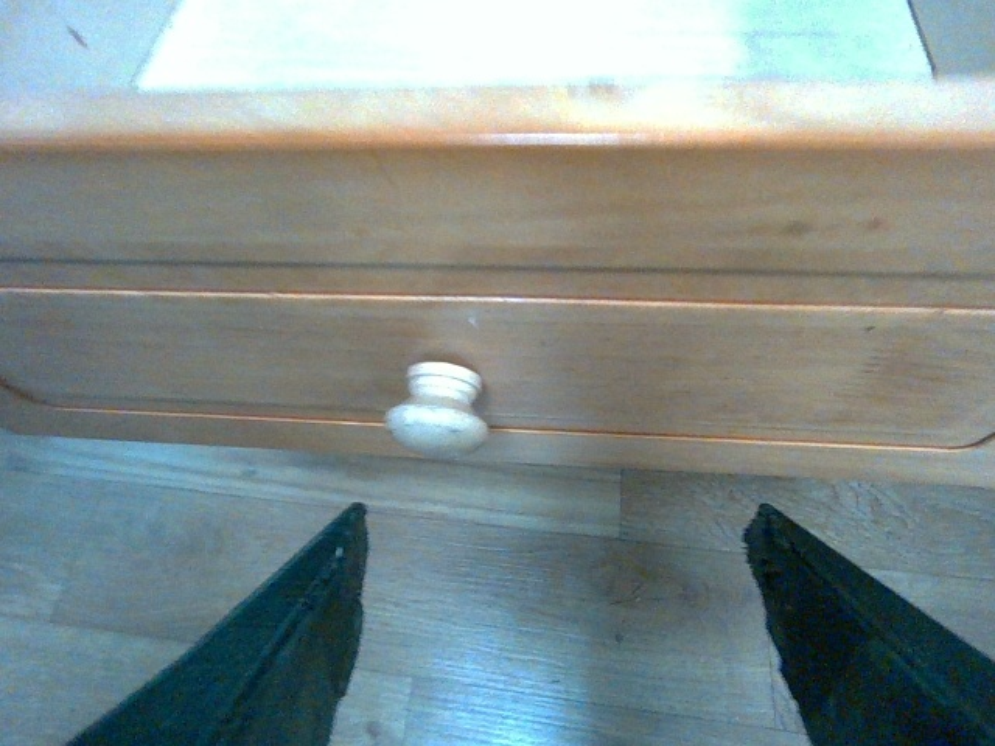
Input: Camera distance of the drawer knob @ (437, 423)? Report lengths in inches. A rough figure will do.
Output: 6
